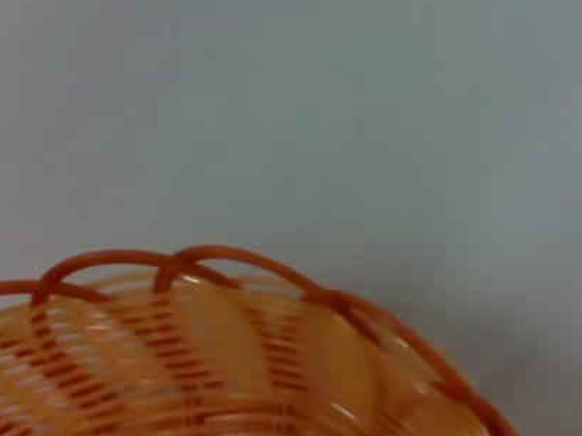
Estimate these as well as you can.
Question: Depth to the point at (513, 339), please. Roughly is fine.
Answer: 23 centimeters

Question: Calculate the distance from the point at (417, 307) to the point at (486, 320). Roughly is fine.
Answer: 2 centimeters

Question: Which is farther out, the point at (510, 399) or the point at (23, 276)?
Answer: the point at (23, 276)

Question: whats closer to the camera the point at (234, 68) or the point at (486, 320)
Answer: the point at (486, 320)

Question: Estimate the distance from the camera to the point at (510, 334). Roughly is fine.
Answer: 23 centimeters

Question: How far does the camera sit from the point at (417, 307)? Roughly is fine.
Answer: 24 centimeters

